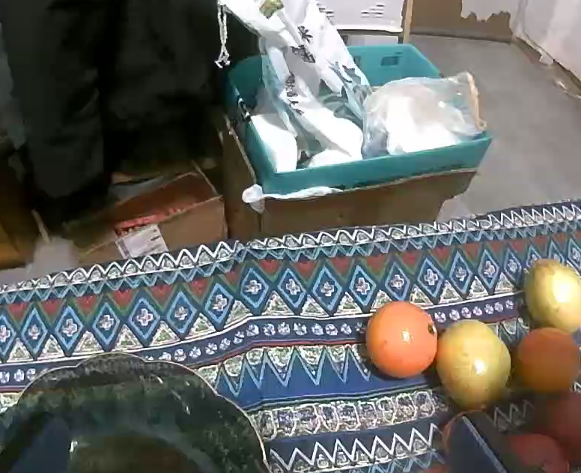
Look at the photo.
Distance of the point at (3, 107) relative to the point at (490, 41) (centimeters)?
~186.2 centimeters

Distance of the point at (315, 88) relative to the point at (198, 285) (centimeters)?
~32.8 centimeters

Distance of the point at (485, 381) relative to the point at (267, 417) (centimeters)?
~17.4 centimeters

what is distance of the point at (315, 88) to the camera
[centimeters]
~60.0 centimeters

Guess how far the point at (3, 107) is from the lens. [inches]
~18.9 inches

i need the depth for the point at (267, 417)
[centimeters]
~32.5 centimeters

